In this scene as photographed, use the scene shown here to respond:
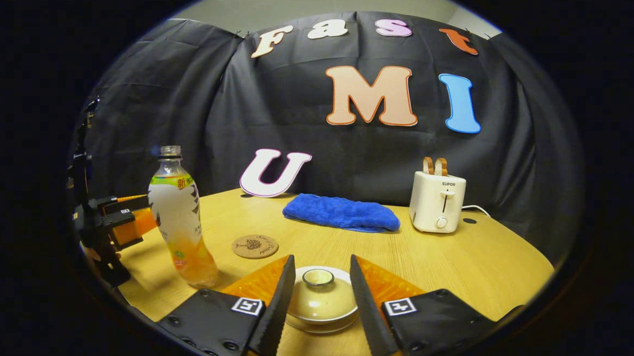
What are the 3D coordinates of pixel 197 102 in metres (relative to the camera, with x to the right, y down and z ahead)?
(-0.772, -0.549, 0.815)

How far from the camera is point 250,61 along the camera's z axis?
856 millimetres

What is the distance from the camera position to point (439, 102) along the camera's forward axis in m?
0.524

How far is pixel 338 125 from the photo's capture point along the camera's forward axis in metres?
0.725

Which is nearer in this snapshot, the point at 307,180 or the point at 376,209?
the point at 376,209

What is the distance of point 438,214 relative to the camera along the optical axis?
13.82 inches

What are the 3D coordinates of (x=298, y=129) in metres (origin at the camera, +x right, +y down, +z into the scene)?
(-0.089, -0.265, 0.797)

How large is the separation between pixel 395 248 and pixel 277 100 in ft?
2.952

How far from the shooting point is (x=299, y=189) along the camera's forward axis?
84.9 centimetres

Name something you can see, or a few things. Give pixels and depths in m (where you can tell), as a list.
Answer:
- white toaster (437, 201): 0.353 m
- lid knob (318, 277)
- round cork coaster (255, 246): 0.313 m
- folded blue towel (340, 212): 0.491 m
- capless bottle (180, 222): 0.134 m
- wooden table (466, 264)

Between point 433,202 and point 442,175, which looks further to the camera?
point 442,175

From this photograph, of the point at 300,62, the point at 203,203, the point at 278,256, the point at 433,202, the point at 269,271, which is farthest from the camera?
the point at 300,62

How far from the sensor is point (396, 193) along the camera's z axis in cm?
66.8

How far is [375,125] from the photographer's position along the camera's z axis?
2.174ft

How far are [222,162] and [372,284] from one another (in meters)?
1.104

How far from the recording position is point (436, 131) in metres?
0.554

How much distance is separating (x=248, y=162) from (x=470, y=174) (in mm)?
1095

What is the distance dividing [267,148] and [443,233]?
0.871 meters
